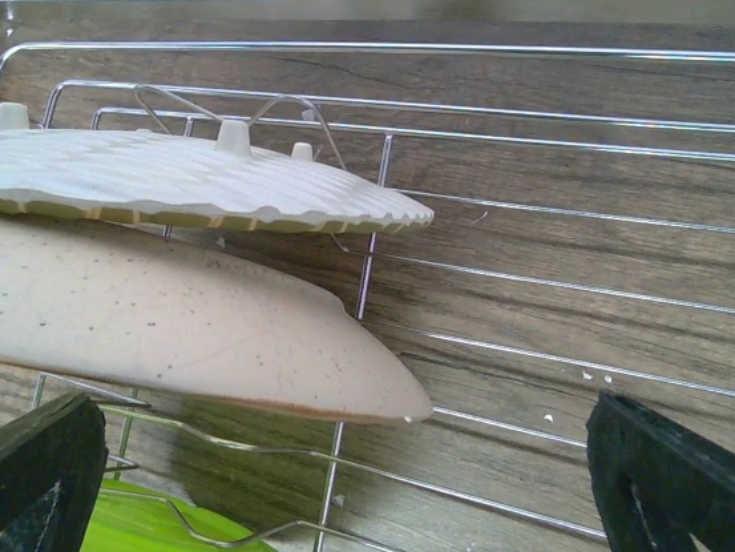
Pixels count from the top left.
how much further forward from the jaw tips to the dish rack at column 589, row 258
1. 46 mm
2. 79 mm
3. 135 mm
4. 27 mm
3.
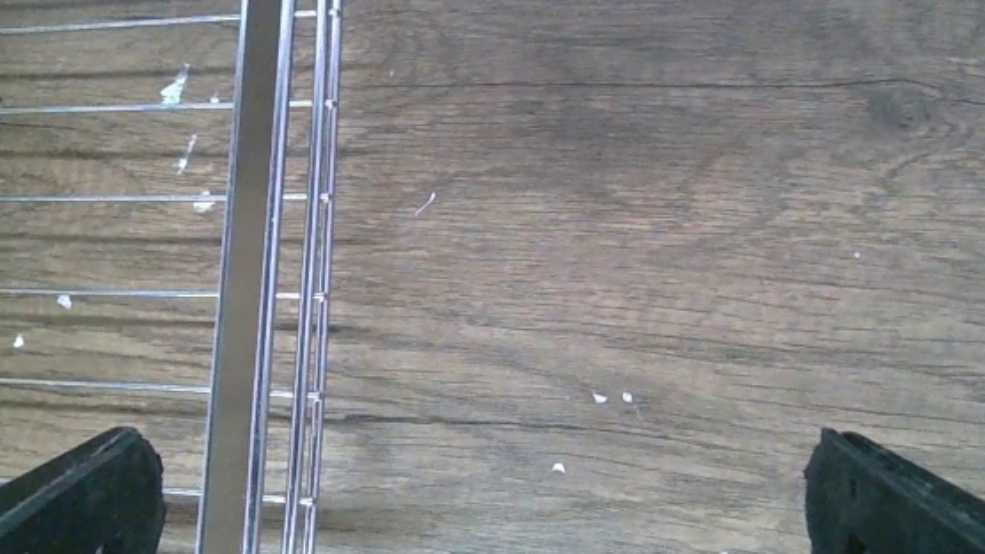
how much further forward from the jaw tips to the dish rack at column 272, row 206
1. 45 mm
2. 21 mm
1.
